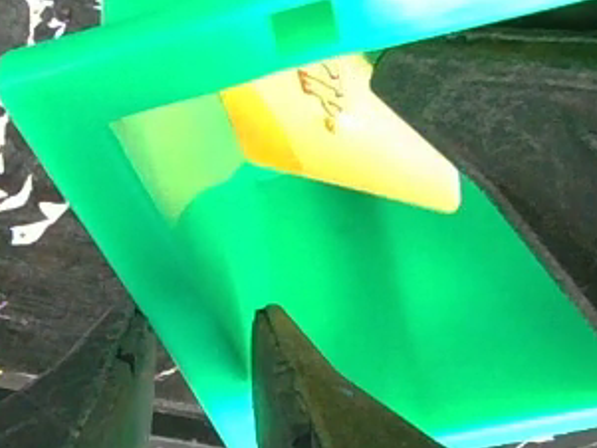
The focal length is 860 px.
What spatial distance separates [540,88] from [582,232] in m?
0.028

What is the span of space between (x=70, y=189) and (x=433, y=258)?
0.354 feet

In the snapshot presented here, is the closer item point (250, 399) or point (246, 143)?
point (250, 399)

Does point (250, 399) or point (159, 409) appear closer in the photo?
point (250, 399)

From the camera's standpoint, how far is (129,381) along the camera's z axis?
11.5cm

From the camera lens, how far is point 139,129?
4.55 inches

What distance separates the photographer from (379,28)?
9.5 cm

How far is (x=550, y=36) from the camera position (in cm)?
13.4

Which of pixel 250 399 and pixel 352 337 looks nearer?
pixel 250 399

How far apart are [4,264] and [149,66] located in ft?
0.535

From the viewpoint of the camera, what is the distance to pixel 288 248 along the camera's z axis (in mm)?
185

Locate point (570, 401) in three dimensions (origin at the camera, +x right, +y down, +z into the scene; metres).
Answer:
(0.054, 0.036, 0.180)

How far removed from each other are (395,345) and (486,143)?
5.9 cm

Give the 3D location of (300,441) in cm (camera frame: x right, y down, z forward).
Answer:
(0.0, 2.2, 8.6)

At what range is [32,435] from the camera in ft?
0.276

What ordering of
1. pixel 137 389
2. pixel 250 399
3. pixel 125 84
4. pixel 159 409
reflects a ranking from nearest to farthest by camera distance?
pixel 125 84
pixel 137 389
pixel 250 399
pixel 159 409

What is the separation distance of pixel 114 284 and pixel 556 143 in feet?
0.502

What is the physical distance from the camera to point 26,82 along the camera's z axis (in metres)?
0.096

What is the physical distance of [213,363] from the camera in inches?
5.86

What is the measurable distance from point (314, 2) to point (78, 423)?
0.052 meters

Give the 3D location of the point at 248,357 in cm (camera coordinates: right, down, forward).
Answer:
(-0.9, 2.4, 15.4)

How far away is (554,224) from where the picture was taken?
149 mm

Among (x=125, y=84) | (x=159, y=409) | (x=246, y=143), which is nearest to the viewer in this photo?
(x=125, y=84)
